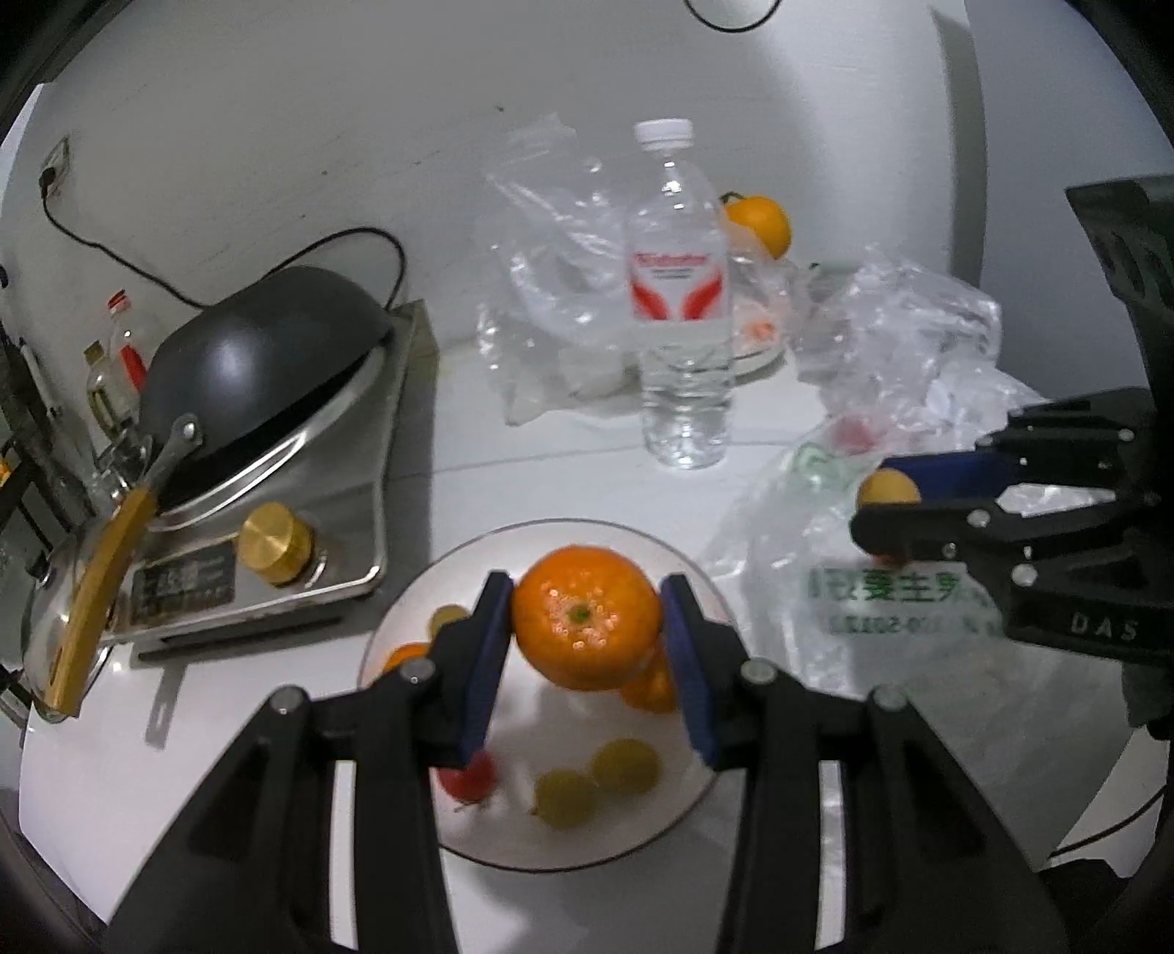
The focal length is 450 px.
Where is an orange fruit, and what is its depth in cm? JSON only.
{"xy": [585, 604], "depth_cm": 10.2}
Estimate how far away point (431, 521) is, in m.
0.309
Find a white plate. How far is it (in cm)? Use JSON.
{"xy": [544, 726], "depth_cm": 18.1}
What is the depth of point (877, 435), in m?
0.242
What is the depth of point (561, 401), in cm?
39.0
